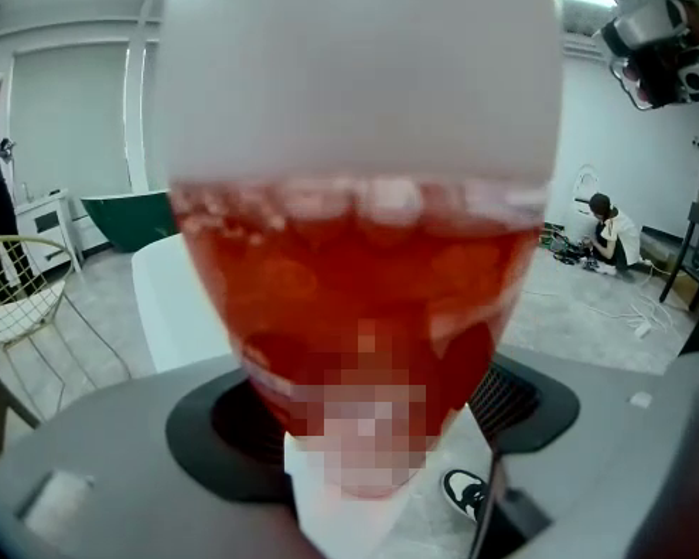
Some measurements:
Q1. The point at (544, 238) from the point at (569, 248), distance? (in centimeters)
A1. 29.2 cm

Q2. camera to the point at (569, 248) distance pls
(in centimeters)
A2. 148.7 cm

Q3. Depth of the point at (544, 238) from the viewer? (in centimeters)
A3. 168.2 cm

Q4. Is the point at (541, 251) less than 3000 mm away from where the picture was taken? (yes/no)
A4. yes

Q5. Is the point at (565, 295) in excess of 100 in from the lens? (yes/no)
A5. no

